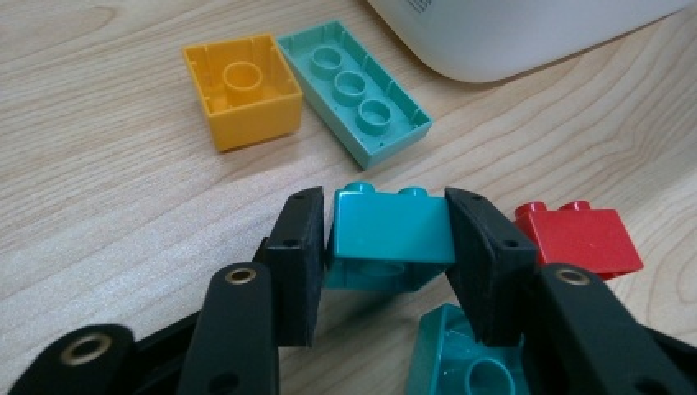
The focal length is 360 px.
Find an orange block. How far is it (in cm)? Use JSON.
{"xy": [247, 88], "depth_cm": 11.7}
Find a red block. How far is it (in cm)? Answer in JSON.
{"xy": [579, 236], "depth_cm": 10.1}
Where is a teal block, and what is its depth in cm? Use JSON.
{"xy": [375, 119], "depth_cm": 13.9}
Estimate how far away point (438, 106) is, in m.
0.16
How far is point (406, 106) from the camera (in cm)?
14.1
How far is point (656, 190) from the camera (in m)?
0.16
